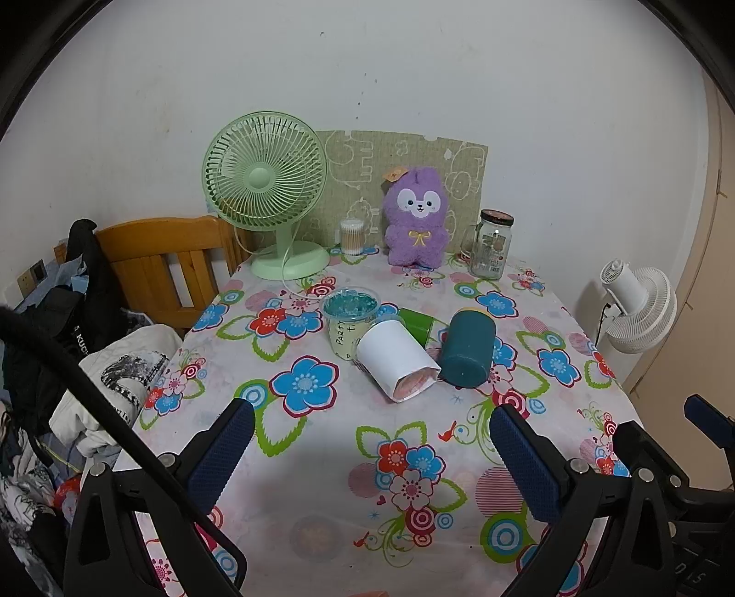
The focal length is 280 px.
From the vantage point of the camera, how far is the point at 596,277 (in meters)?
0.714

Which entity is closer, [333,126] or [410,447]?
[410,447]

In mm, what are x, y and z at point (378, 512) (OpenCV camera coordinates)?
(7, 172, 211)

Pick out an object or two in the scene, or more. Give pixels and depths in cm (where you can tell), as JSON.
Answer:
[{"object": "clear plastic cup", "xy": [349, 322]}, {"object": "white cup", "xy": [395, 361], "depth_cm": 28.6}, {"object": "small green cup", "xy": [418, 322], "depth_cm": 36.2}, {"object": "worktop", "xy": [322, 459], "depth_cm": 25.5}, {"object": "teal cup", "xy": [469, 349], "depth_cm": 31.6}]

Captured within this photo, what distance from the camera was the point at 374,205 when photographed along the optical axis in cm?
62.3

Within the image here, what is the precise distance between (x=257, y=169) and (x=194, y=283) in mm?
480

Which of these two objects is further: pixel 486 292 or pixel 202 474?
pixel 486 292

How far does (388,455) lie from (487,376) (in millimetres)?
146

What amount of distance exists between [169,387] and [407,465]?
0.317 m

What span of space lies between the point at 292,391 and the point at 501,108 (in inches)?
28.12

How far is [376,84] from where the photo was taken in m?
0.450

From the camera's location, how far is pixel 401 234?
56.3cm

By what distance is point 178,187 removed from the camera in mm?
552

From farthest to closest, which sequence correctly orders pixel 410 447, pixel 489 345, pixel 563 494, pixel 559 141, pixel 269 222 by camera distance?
pixel 559 141
pixel 269 222
pixel 489 345
pixel 410 447
pixel 563 494

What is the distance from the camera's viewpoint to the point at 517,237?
0.656 m

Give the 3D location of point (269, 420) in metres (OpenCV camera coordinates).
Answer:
(-0.113, 0.112, 0.287)

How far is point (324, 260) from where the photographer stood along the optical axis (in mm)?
592

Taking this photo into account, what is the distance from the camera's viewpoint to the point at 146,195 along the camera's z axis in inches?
21.54
